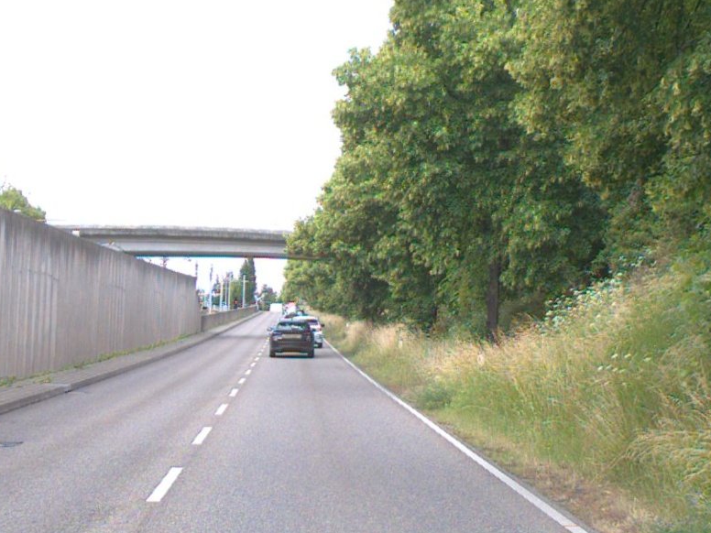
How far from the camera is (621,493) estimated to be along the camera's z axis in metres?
13.5

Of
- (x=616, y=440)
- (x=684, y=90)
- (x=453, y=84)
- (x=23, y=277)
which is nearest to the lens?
(x=684, y=90)

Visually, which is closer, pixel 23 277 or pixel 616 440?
pixel 616 440

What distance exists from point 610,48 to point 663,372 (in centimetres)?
327

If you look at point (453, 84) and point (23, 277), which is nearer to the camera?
point (23, 277)

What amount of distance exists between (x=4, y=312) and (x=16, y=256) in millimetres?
1595

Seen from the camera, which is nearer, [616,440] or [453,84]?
[616,440]

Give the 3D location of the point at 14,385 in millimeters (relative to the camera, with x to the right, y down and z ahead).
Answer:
(-6708, 2230, 28935)

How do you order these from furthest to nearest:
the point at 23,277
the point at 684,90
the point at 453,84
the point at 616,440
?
1. the point at 453,84
2. the point at 23,277
3. the point at 616,440
4. the point at 684,90

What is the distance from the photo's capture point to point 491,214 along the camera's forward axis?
34.9 m

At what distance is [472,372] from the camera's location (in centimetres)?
2548

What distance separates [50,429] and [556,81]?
1012cm

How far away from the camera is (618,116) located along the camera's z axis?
15.5 m

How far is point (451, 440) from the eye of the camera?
65.1 ft

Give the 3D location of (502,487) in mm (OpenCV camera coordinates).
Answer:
(1411, 2024, 14183)

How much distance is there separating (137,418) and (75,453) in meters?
6.33

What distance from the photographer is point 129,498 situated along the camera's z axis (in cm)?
1282

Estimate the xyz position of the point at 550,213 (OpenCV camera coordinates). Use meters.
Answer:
(4.17, -1.07, 31.77)

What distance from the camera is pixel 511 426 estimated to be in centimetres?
2079

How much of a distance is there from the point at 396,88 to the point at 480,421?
11535 mm

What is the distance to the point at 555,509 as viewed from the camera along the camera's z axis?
1252cm

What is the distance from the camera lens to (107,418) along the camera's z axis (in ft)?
77.0

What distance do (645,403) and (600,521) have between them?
124 inches
